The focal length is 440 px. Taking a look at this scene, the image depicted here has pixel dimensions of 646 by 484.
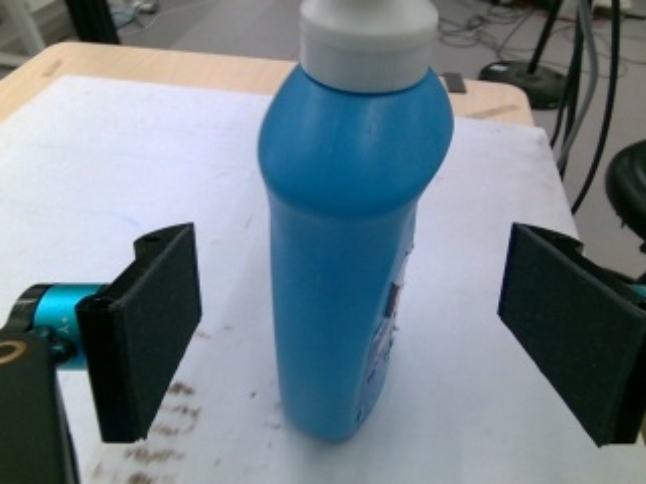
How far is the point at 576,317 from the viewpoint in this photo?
79 mm

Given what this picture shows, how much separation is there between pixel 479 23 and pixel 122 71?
2262mm

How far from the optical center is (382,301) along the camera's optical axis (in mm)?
139

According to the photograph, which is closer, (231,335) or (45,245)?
(231,335)

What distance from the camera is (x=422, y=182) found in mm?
112

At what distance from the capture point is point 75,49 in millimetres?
549

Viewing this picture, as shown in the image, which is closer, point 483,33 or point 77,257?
point 77,257

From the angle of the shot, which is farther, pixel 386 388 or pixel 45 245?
pixel 45 245

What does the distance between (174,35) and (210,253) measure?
2126 mm

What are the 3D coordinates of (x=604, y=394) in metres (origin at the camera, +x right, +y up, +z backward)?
(0.046, -0.025, -0.073)

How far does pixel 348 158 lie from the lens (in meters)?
0.105

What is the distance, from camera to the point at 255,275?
28.5 cm

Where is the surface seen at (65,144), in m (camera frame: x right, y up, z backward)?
(-0.226, 0.086, -0.377)

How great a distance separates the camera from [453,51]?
2.041 meters

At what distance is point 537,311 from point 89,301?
8.5cm

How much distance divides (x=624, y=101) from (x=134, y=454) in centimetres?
230.3

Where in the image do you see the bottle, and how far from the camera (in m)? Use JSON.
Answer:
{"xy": [344, 220], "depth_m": 0.110}

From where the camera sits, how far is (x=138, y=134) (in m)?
0.391
